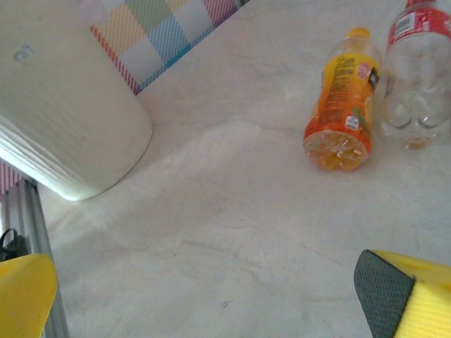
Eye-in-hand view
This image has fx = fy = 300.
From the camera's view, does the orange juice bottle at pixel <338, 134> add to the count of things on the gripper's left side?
No.
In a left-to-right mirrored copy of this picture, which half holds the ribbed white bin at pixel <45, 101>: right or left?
Right.
